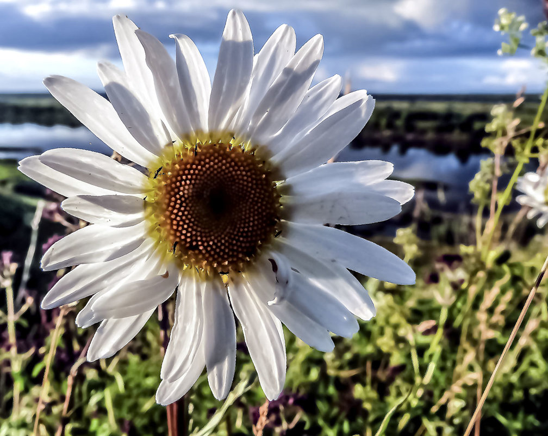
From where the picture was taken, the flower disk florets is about 10cm away.
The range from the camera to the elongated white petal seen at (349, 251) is 9cm.
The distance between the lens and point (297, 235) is 9cm.
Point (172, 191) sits 9cm from the camera.
